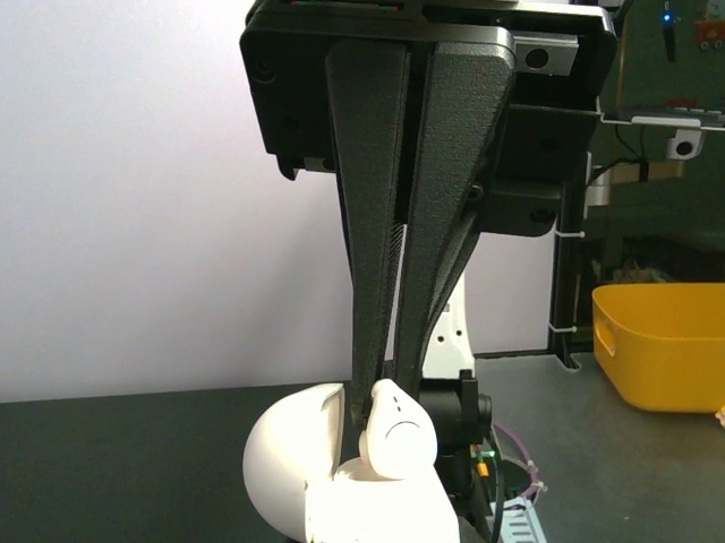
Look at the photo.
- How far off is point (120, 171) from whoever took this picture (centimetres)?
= 74.0
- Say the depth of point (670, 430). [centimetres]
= 60.1
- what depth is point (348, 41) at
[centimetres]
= 12.1
